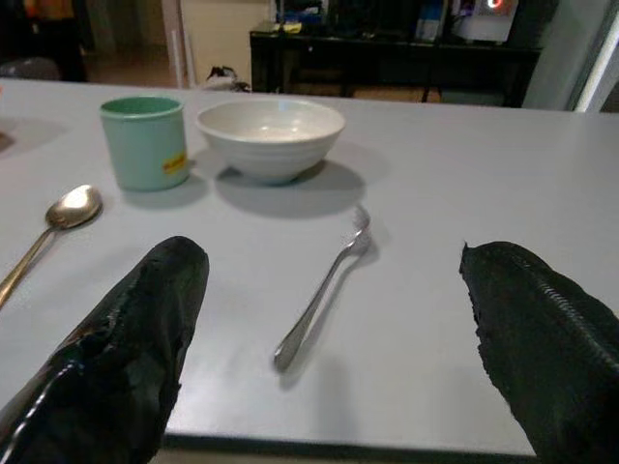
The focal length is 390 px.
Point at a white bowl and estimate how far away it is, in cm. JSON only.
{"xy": [246, 123], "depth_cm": 46.1}
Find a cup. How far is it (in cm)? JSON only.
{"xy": [142, 126], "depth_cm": 34.8}
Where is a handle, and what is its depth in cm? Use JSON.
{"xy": [286, 350], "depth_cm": 22.4}
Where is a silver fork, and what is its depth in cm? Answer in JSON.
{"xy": [358, 246], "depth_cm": 31.9}
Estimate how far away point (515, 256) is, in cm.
8.4
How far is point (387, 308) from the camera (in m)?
0.259
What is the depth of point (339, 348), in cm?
22.9
